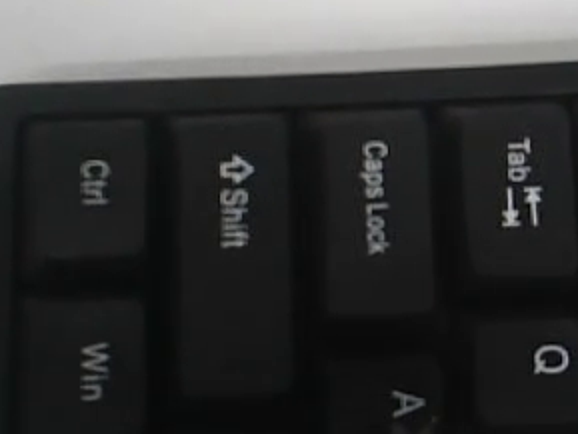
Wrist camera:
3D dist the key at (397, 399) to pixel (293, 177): 3.2 centimeters
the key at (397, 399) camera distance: 12.2 centimeters
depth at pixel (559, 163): 12.7 centimeters
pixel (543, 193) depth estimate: 12.6 centimeters
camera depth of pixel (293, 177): 13.1 centimeters
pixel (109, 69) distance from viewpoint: 15.5 centimeters
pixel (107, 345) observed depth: 12.8 centimeters
